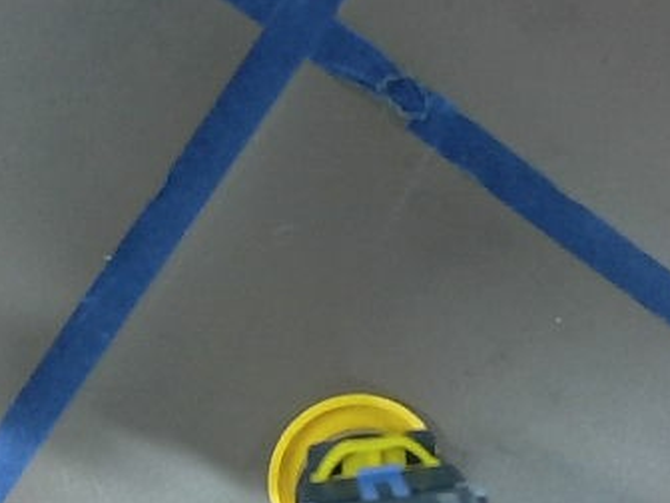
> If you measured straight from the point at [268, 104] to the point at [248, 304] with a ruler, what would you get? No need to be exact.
0.04 m
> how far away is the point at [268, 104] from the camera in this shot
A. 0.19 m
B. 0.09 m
A. 0.19 m
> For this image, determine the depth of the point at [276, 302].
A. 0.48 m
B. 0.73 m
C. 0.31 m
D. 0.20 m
D. 0.20 m
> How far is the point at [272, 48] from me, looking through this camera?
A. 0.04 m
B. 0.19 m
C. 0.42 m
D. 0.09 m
B. 0.19 m
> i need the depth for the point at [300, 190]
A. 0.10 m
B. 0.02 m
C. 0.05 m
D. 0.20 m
D. 0.20 m
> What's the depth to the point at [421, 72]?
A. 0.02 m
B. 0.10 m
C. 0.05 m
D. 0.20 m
D. 0.20 m
